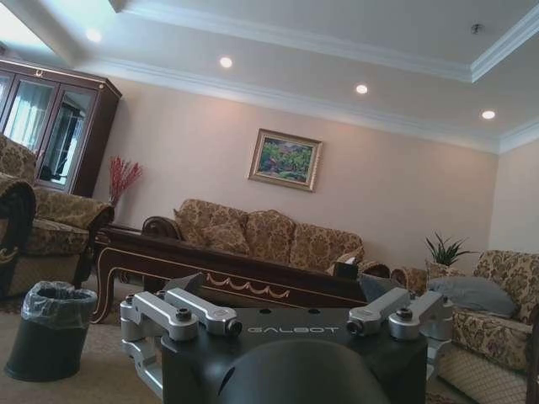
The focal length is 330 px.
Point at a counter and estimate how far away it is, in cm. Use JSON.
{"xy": [226, 273], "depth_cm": 180.6}
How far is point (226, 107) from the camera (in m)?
4.144
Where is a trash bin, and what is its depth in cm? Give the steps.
Position in the image: (49, 328)
Edges: (38, 381), (65, 282)
Apparent span = √((65 − 38)² + (381 − 282)²) = 103 px
Real span ≈ 36.1 cm
Depth = focal length × real span / apparent span = 330 × 36.1 / 103 = 115.7 cm
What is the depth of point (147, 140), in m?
4.076
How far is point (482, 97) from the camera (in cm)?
336.4
